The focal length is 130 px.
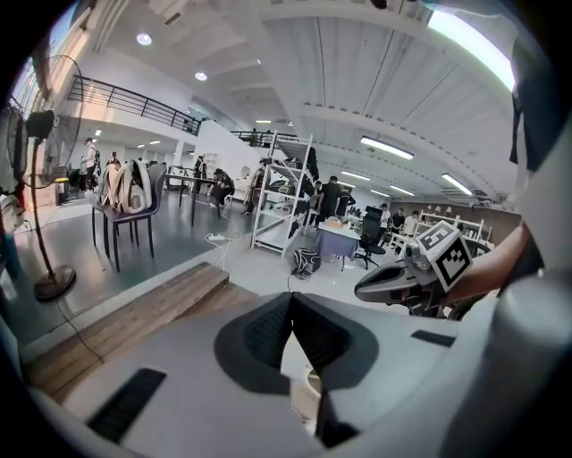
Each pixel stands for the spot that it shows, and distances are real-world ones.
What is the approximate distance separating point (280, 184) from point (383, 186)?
172.02 inches

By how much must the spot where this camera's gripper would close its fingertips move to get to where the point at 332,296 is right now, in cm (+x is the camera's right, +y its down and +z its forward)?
(55.0, 82.5, 143.9)

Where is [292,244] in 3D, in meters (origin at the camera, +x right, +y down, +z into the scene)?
(0.087, 0.379, 2.864)

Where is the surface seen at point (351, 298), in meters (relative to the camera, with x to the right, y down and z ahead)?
(0.829, 0.941, 1.565)

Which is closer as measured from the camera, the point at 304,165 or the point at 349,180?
the point at 304,165

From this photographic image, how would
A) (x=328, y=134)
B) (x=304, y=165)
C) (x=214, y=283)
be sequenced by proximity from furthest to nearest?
(x=328, y=134) → (x=304, y=165) → (x=214, y=283)

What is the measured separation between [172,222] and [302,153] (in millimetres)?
2427

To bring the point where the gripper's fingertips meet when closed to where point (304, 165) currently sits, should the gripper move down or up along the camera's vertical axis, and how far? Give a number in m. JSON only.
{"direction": "up", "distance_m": 0.955}

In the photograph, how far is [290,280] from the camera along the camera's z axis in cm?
170.1

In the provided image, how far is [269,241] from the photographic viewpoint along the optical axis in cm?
238.6

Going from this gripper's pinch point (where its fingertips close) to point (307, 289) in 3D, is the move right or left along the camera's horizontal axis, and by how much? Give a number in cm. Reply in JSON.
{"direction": "right", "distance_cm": 23.4}

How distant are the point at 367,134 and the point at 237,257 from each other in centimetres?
363.1

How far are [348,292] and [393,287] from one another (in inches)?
71.99

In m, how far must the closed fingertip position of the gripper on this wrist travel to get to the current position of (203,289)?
1.202

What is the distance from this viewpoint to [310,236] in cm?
375.5

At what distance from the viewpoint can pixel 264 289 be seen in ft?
4.739

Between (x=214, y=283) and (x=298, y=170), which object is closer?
(x=214, y=283)

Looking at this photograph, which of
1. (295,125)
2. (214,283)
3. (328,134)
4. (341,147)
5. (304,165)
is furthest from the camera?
(341,147)

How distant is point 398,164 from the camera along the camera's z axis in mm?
3128

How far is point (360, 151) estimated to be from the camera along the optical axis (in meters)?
3.324

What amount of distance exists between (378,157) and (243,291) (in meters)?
4.565

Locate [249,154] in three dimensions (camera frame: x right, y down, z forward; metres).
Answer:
(-1.481, -2.776, 4.687)

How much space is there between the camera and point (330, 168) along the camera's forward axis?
4754mm

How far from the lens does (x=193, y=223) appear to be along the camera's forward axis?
1.836m

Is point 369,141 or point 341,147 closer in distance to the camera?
point 369,141

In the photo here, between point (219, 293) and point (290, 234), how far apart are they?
1.367 m

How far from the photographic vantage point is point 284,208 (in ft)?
8.652
